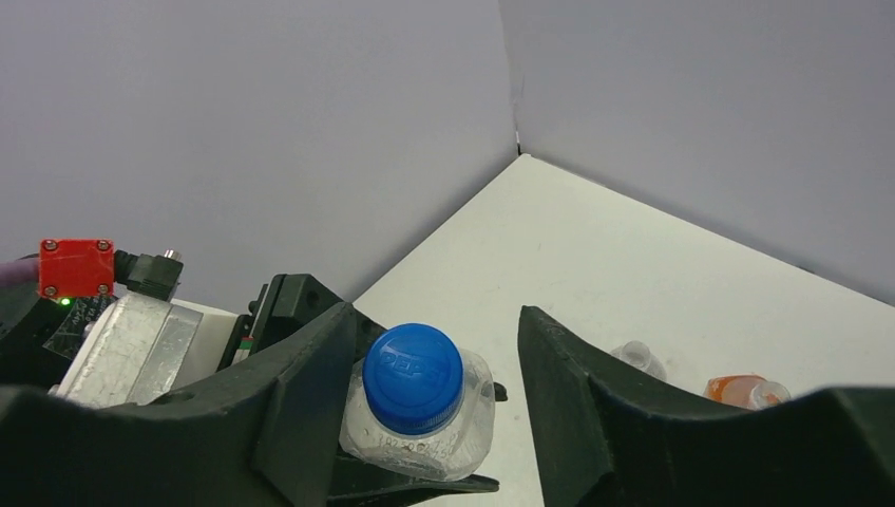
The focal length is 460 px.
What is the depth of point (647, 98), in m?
0.70
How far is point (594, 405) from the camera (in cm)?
7.2
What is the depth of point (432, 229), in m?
0.93
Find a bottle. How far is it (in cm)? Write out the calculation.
Pixel: (744, 391)
Edge pixels: (705, 392), (788, 392)
Size in pixels = 788 - 705 = 83 px
True size ≈ 8.5 cm
Depth = focal length × true size / size in pixels = 460 × 8.5 / 83 = 47.1 cm
